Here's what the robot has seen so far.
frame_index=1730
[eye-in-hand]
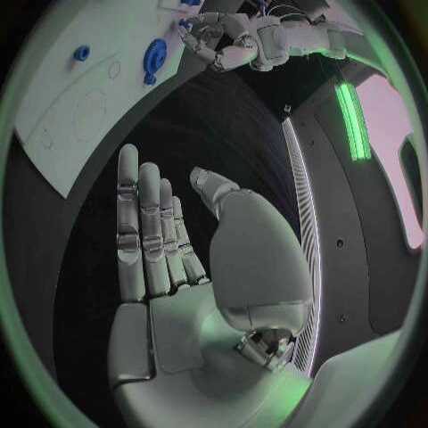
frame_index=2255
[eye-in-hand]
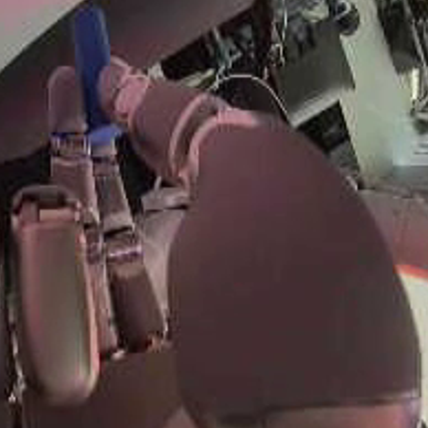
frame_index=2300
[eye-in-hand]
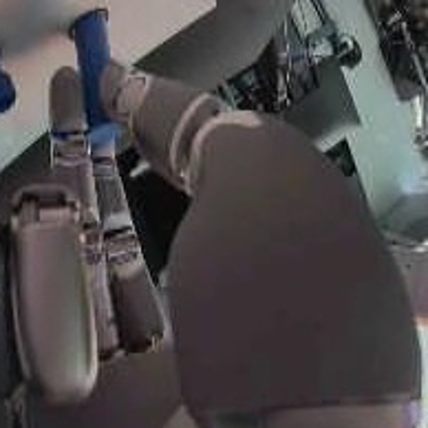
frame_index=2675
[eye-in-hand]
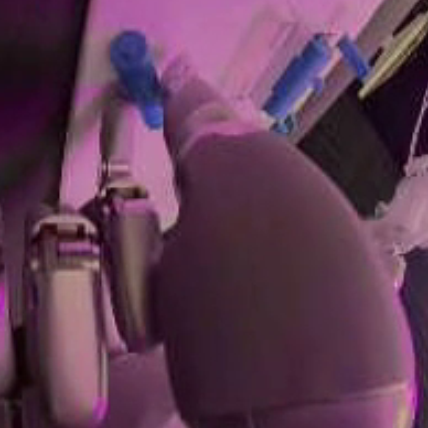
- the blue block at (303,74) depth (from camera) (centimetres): 19.8
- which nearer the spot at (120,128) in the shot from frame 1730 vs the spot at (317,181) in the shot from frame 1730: spot at (120,128) in the shot from frame 1730
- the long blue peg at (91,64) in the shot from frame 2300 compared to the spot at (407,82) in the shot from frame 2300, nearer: long blue peg at (91,64) in the shot from frame 2300
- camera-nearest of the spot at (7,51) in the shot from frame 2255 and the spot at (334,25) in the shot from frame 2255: spot at (7,51) in the shot from frame 2255
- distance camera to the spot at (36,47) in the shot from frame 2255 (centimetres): 22.1
